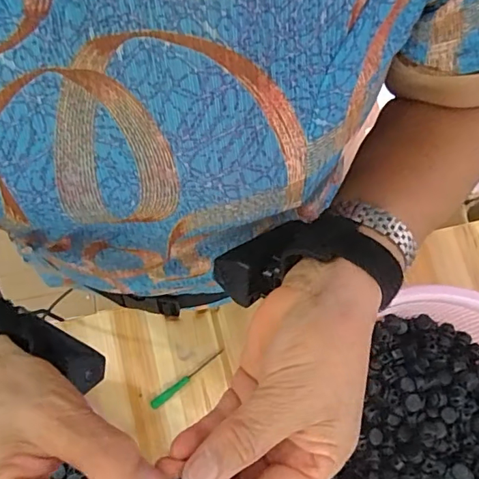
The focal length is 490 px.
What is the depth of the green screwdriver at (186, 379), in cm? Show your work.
Opposite edges: (150, 404), (223, 350)
Real span across the line of sight ≈ 10.1 cm
Span in pixels = √((223 − 150)² + (404 − 350)²) = 91 px
Distance = focal length × real span / span in pixels = 490 × 10.1 / 91 = 54.4 cm
